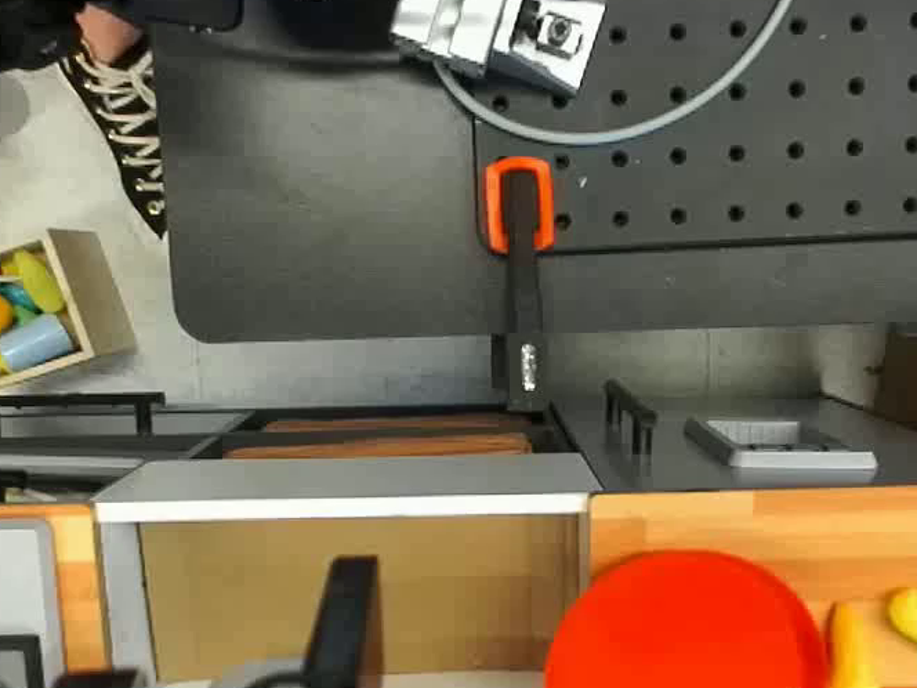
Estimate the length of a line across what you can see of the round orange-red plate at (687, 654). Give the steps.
True size ≈ 18.5 cm
Edges: (546, 679), (825, 679)
Apparent size = 825 − 546 = 279 px
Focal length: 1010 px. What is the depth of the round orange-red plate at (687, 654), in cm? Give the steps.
Distance from the camera = focal length × true size / apparent size = 1010 × 18.5 / 279 = 67.0 cm
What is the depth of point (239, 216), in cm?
47.8
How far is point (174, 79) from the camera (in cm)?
46.7
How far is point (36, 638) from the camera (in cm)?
66.1
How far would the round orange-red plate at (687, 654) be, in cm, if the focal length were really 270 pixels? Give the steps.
Distance from the camera = focal length × true size / apparent size = 270 × 18.5 / 279 = 17.9 cm
